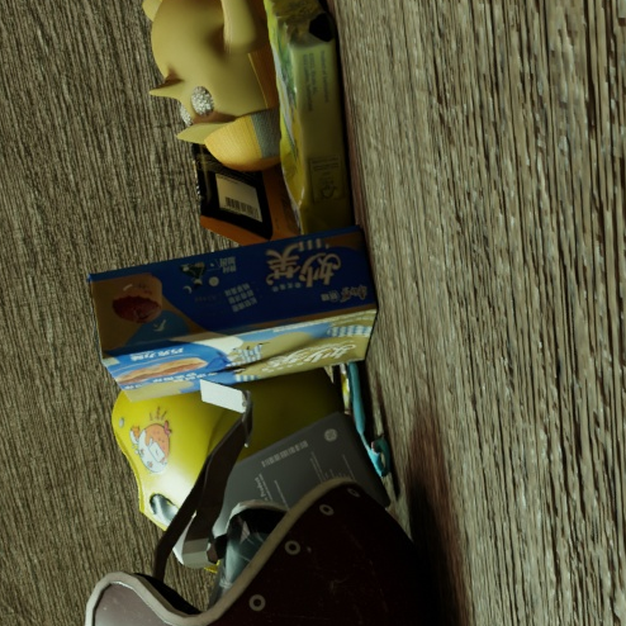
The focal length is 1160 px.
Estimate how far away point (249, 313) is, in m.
0.873
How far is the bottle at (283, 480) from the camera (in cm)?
94.1
